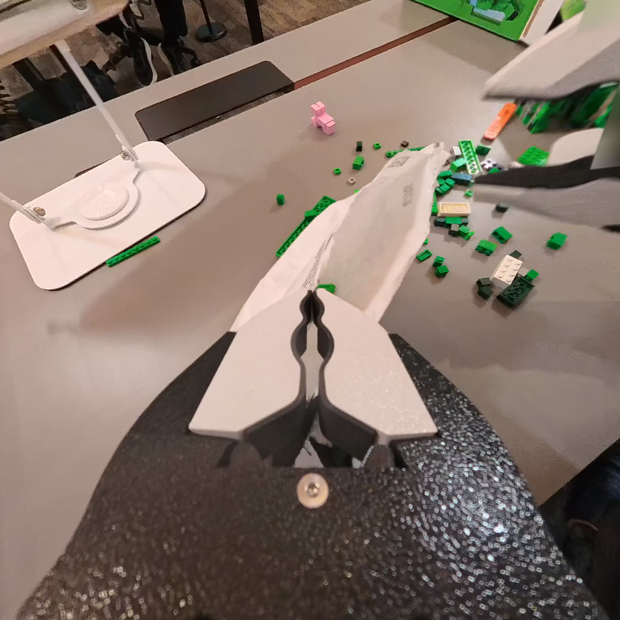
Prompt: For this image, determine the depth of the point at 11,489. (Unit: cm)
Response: Roughly 21.9 cm

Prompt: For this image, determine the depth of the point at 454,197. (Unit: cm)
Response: Roughly 31.6 cm

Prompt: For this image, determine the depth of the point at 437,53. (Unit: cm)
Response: Roughly 44.6 cm

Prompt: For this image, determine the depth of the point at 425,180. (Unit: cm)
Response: Roughly 13.3 cm

